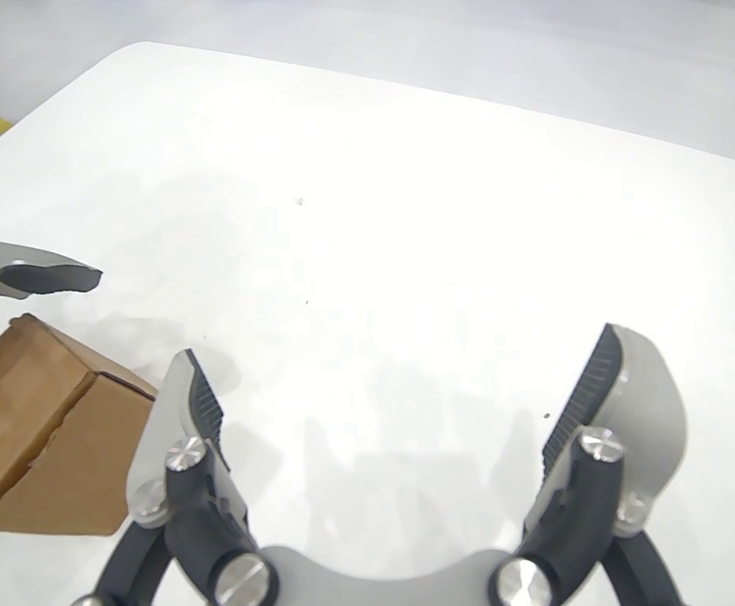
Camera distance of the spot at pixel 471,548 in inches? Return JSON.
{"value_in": 6.9}
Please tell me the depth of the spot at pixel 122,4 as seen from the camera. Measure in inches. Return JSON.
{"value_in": 115.6}
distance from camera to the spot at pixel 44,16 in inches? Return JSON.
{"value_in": 127.4}
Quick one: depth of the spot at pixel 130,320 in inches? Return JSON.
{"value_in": 11.5}
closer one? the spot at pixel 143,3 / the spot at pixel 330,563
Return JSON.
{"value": "spot at pixel 330,563"}
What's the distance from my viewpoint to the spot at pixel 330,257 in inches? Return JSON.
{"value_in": 11.5}
